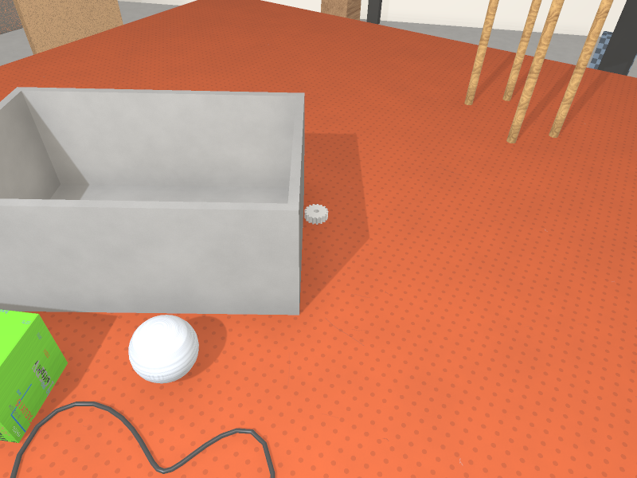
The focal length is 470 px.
Input: Let me know the depth of point [216, 293]. Report lengths in meters. Answer in JSON.
Output: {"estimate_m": 0.40}
Input: What's the camera's distance to the gear @ [316, 213] (meters)? Answer in JSON.
Output: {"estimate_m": 0.52}
Input: Depth to point [600, 20], please. Report lengths in meters. Answer in JSON.
Output: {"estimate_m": 0.57}
Input: How much extra distance from the camera does point [352, 248] have compared with the ball @ [163, 349] (meters)? Answer in JSON.
Output: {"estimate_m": 0.15}
Input: What's the straight distance from point [620, 404] over to the gear @ [316, 213] (meters)? Answer in JSON.
Output: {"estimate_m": 0.32}
Input: If I drew a straight line from the ball @ [163, 349] to point [2, 139], how long would it be (meters)? Answer in JSON.
Output: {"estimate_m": 0.29}
